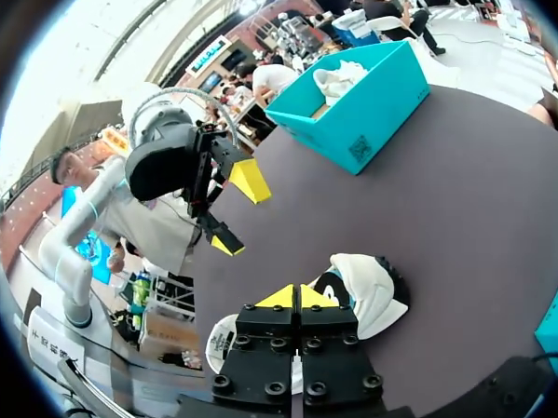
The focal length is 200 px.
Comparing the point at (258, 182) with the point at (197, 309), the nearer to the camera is the point at (258, 182).
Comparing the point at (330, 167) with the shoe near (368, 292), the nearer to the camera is the shoe near (368, 292).
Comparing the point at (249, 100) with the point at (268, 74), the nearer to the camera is the point at (268, 74).
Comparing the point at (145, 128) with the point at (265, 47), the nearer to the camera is the point at (145, 128).
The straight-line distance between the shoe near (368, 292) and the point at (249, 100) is 266.9 centimeters.
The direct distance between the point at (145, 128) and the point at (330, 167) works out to 37.3 centimeters.
